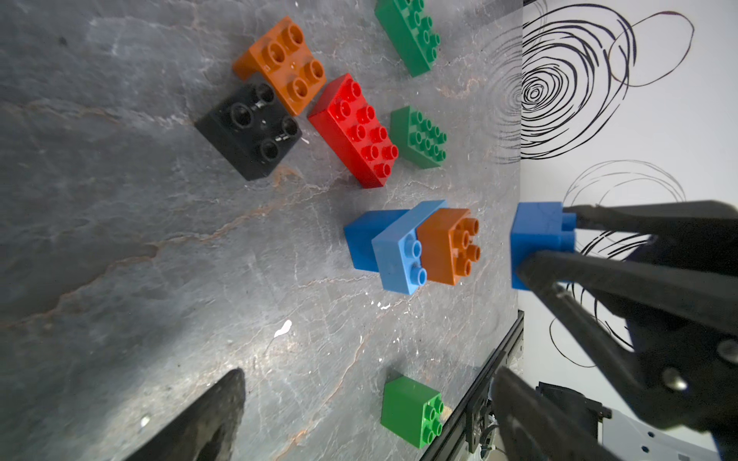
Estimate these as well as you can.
The picture puts the blue brick seen at (536, 236) at a depth of 115 mm.
Subtracting the depth of the spot at (382, 161) from that of the spot at (623, 47) gives 344 mm.
The blue brick seen at (536, 236) and the spot at (526, 445) sit about 75 mm from each other.
